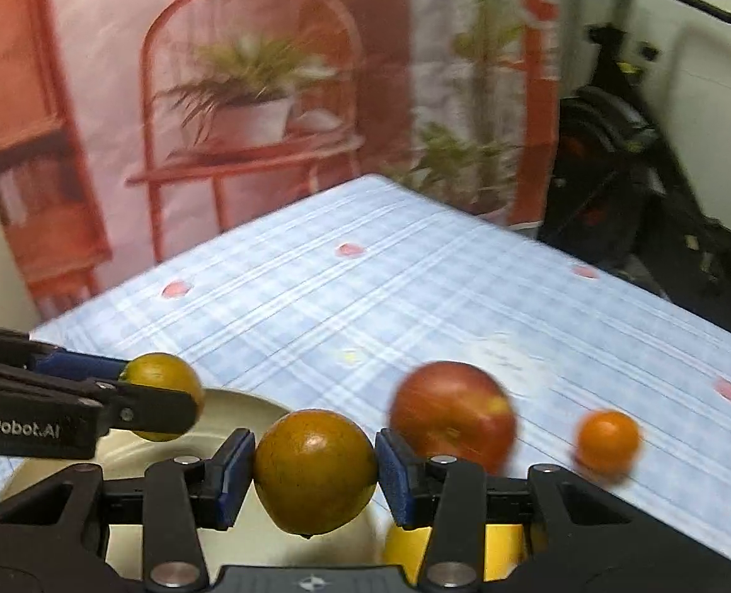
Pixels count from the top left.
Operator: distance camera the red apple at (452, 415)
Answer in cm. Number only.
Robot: 20.6
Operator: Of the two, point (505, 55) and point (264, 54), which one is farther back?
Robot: point (505, 55)
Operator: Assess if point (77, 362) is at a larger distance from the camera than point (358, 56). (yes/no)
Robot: no
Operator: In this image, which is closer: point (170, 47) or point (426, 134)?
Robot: point (170, 47)
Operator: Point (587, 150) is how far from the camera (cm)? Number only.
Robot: 107.3
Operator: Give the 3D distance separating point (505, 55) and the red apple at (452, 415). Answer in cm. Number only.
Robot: 96.6
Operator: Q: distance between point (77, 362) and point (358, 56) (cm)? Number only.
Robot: 81.5
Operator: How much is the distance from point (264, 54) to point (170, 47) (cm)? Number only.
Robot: 17.0
